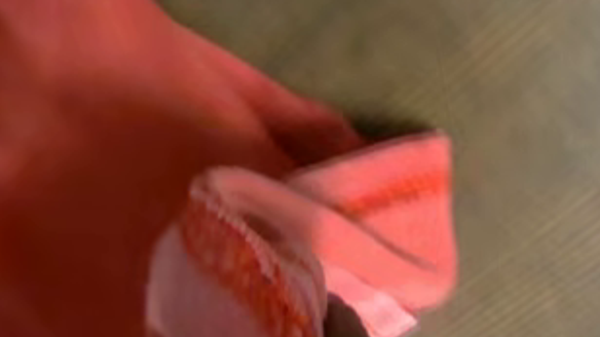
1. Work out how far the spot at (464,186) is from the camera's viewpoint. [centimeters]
Around 17.2 centimeters.
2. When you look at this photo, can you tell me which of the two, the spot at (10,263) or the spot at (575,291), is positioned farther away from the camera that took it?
the spot at (10,263)
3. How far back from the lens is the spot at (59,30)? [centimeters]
About 18.2 centimeters from the camera.
